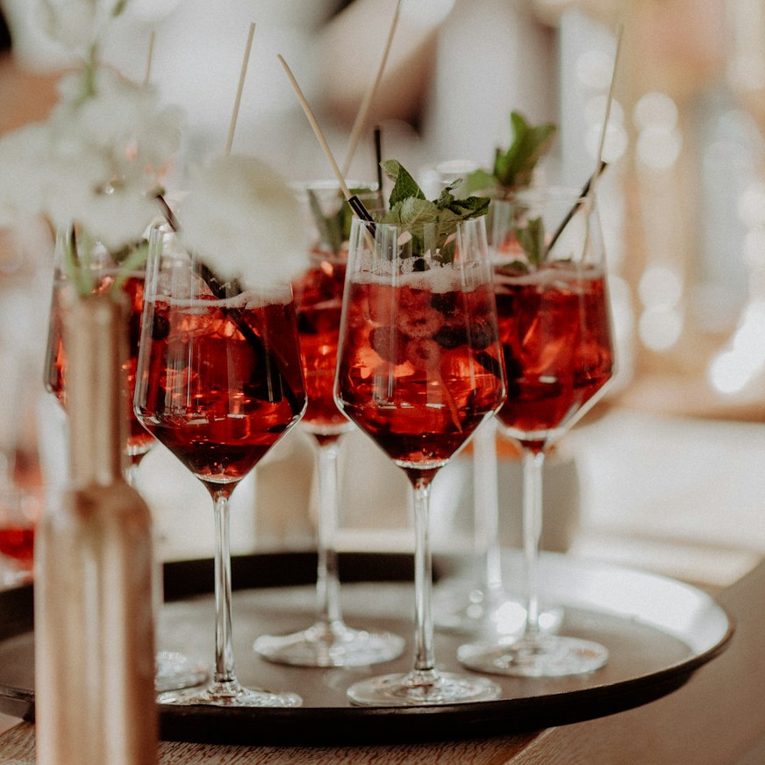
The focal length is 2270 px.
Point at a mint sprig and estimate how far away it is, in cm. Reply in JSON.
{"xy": [428, 212], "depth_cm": 95.1}
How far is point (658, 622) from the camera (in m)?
1.111
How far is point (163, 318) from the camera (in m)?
0.961
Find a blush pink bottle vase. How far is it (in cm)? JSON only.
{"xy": [97, 615], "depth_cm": 82.4}
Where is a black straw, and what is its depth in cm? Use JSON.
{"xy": [576, 204], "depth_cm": 108.7}
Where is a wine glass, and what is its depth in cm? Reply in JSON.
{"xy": [418, 396], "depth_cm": 97.5}
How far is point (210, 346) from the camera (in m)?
0.955
